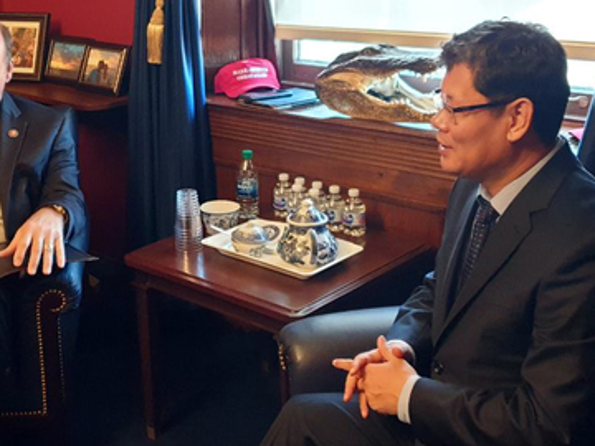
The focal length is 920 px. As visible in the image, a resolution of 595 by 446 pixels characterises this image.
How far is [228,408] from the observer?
2778 mm

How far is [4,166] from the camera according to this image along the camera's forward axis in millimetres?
2525

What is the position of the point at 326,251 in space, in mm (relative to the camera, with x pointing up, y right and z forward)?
(-71, 69, 2277)

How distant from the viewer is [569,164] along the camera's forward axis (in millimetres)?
1623

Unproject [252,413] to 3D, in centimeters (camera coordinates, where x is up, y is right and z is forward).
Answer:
(-57, -14, 276)

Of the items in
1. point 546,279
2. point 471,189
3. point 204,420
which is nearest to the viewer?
point 546,279

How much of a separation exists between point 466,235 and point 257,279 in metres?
0.63

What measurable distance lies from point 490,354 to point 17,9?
2621 mm

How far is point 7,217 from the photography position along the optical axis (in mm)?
2515

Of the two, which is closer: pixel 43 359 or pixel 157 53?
pixel 43 359

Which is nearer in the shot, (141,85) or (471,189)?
(471,189)

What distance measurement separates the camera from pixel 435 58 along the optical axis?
8.16 ft

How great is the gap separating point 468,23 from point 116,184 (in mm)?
1464

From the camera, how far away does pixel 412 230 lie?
2.57 m

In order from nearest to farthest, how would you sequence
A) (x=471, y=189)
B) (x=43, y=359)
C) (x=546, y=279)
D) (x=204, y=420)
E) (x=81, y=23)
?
(x=546, y=279) < (x=471, y=189) < (x=43, y=359) < (x=204, y=420) < (x=81, y=23)

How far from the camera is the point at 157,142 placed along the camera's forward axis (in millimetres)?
2929

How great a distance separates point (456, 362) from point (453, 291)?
0.16 metres

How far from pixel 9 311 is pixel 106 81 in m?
1.09

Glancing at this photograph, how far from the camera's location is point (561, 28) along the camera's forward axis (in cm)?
247

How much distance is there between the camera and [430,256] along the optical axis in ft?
8.26

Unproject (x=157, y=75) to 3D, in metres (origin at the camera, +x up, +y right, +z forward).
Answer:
(0.47, -0.44, 2.89)

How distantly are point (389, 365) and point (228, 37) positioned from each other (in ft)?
5.44

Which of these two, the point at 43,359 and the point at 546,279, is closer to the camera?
the point at 546,279
